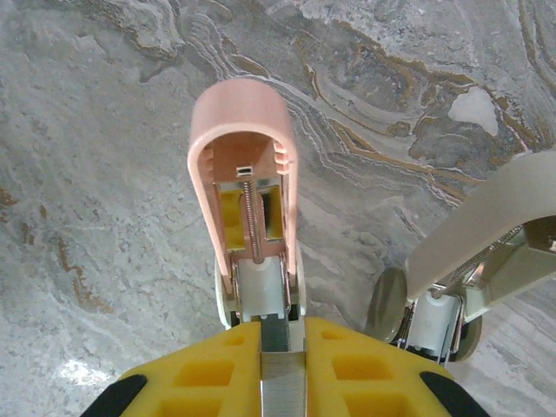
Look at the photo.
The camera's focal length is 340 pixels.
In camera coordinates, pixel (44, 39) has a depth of 13 cm.
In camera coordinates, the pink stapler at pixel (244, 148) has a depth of 8 cm.
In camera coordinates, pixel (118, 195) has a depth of 13 cm.
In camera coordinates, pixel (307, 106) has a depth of 14 cm.
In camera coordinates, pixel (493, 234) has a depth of 7 cm.
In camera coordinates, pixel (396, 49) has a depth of 14 cm.
